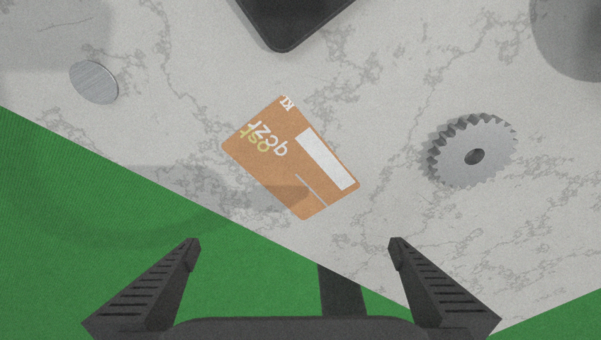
Give me the range from the camera to the spot at pixel <151, 221>.
107.2 cm or so.
Say which is nearer to the lens: the spot at pixel <67, 271> or the coin at <94, 82>.
The coin at <94, 82> is nearer.
Given the card at <290, 159> and the spot at pixel <110, 246>, return the one farther from the camera.
Probably the spot at pixel <110, 246>.
Range to the gear at <467, 139>?
15.4 cm or so.
From the camera, how far is the spot at pixel <595, 69>?
It's 14.3 cm away.
So how far away from us is the spot at pixel <13, 214> in this picture?
That's 103.0 cm.
